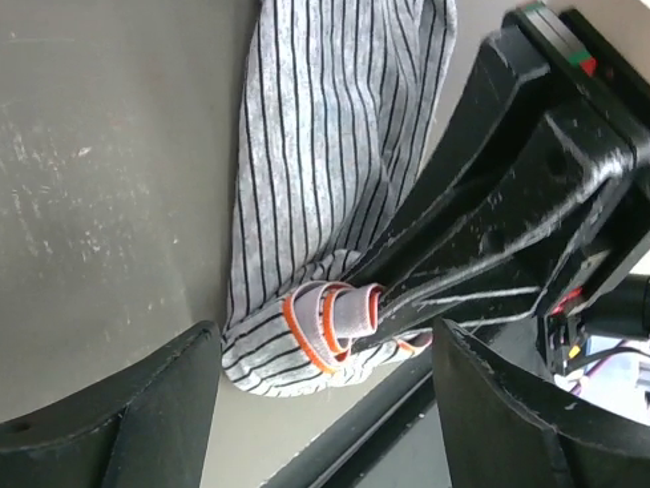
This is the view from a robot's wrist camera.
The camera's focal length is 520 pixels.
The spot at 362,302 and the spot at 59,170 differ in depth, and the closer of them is the spot at 59,170.
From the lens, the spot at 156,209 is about 16.6 cm away.
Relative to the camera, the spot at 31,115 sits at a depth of 13.7 cm.
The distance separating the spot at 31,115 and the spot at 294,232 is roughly 9.4 cm.
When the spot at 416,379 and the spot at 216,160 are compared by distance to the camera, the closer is the spot at 216,160.
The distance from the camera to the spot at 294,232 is 19.7 cm.
